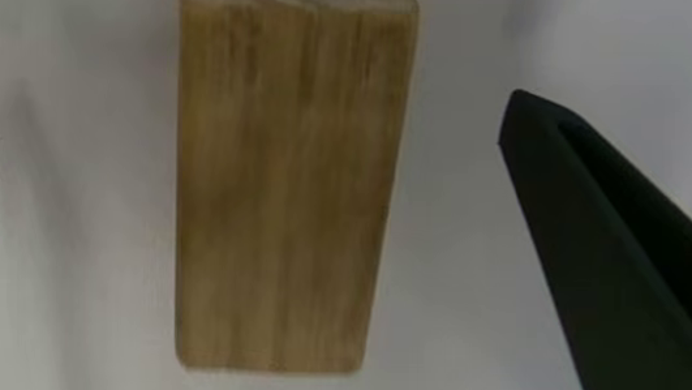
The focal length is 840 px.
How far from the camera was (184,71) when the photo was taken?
0.098 m

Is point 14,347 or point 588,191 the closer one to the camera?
point 588,191

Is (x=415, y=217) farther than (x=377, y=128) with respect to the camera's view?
Yes

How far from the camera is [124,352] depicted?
6.50 inches

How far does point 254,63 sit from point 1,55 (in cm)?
5.4

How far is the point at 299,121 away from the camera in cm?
10.6

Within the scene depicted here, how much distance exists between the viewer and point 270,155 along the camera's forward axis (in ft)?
0.355

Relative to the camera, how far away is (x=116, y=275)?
0.506ft

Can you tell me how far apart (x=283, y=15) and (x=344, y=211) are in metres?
0.031

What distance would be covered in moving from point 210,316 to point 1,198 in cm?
4.9

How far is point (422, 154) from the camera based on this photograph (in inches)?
5.82

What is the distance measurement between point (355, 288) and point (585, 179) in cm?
3.5

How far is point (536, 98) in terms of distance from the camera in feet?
0.450

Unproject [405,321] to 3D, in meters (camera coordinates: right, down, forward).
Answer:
(0.011, 0.024, 0.169)

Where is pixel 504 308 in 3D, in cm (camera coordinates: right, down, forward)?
(2.9, 2.1, 16.9)

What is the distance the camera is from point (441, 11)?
5.29 inches

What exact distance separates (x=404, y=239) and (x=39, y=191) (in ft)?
0.217

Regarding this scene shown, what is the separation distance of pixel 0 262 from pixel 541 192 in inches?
3.77

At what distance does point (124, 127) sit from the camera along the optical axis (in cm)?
13.8

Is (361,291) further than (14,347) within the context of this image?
No

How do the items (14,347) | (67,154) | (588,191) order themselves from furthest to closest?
(14,347)
(67,154)
(588,191)

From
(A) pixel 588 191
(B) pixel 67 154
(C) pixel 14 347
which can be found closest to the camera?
(A) pixel 588 191

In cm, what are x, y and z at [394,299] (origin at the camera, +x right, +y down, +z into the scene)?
(0.8, 2.0, 16.5)
